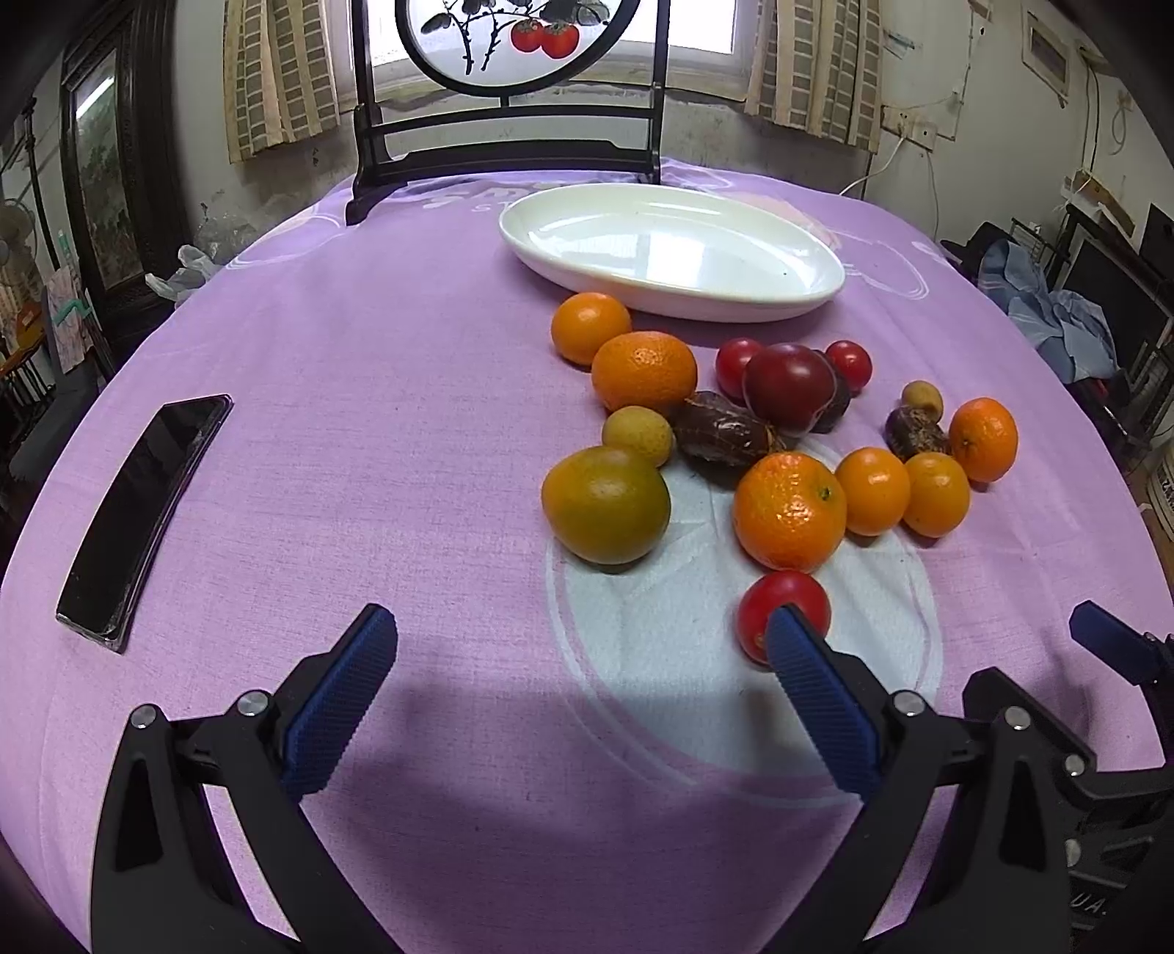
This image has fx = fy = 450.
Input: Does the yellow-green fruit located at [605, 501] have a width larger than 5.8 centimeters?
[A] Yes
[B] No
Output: B
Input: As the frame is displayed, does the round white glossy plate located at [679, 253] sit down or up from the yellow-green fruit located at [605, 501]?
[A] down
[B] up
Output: B
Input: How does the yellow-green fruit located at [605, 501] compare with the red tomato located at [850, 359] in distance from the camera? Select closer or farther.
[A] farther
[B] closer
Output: B
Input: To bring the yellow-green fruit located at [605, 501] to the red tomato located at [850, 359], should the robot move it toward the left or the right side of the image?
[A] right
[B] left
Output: A
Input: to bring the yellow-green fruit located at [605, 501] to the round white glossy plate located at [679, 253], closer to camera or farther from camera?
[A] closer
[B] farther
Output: B
